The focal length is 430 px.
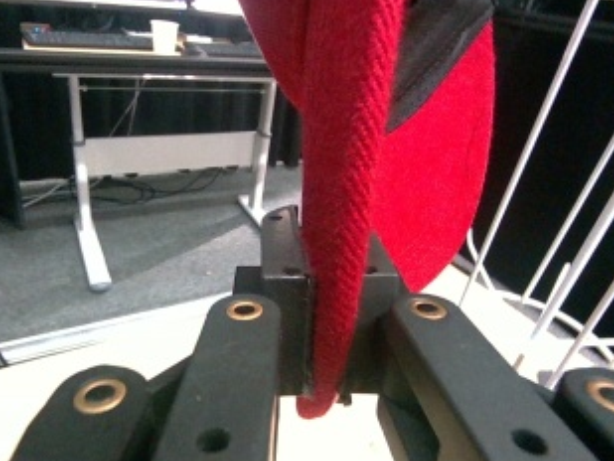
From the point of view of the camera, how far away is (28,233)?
1579 mm

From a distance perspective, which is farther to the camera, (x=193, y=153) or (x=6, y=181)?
(x=193, y=153)

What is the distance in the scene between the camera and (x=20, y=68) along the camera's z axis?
0.801 metres

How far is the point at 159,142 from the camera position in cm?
162.3

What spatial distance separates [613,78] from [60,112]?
1.936m

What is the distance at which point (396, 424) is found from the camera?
0.077 m

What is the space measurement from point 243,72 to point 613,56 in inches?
35.61

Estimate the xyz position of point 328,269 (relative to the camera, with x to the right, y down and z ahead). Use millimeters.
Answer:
(4, 7, 80)

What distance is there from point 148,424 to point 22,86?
204.7 centimetres

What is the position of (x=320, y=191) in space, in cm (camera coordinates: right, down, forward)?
(0.2, -0.7, 7.8)

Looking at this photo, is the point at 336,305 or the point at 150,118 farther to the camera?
the point at 150,118

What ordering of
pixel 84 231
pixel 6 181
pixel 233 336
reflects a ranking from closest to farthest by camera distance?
pixel 233 336
pixel 6 181
pixel 84 231

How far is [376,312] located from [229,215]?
1.931m

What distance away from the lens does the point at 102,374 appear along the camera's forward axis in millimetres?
59

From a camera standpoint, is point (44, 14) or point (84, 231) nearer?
point (44, 14)

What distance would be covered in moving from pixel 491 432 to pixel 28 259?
1733mm

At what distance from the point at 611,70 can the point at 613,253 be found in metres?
0.450

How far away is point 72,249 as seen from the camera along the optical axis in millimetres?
1545

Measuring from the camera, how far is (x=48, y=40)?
3.569ft

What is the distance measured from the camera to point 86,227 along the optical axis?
158.3cm

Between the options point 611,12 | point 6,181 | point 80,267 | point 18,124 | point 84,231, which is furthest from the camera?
point 18,124

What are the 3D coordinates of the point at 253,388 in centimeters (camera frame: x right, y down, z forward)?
(-0.7, 2.1, 5.7)

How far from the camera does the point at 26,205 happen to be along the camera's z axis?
1.725 metres
